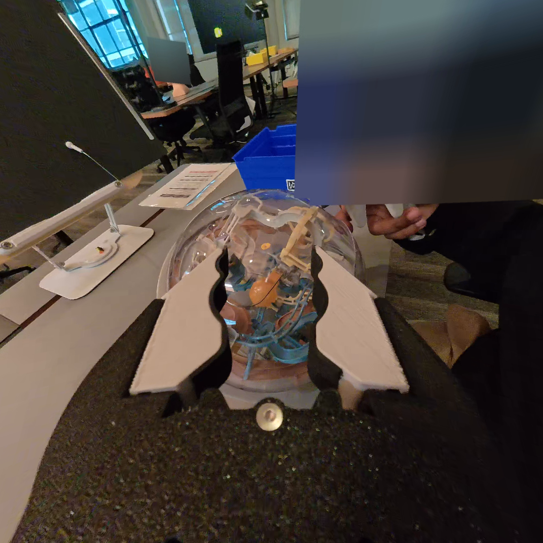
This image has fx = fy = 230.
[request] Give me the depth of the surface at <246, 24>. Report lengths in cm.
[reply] about 455.3 centimetres
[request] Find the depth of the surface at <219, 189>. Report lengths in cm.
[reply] about 66.8 centimetres
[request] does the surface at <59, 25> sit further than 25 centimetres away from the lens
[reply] yes
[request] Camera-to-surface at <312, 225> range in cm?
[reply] about 17.2 centimetres
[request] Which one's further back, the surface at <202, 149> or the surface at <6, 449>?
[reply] the surface at <202, 149>
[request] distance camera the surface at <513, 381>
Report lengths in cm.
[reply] about 20.2 centimetres
